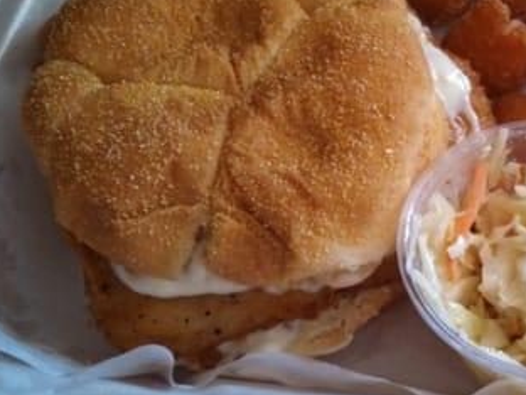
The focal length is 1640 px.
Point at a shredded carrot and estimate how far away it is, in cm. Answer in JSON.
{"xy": [467, 211], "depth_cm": 40.5}
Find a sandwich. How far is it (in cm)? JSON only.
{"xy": [240, 139], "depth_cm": 39.4}
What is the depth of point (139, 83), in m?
0.41
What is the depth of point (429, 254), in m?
0.39
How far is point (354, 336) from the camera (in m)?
0.42
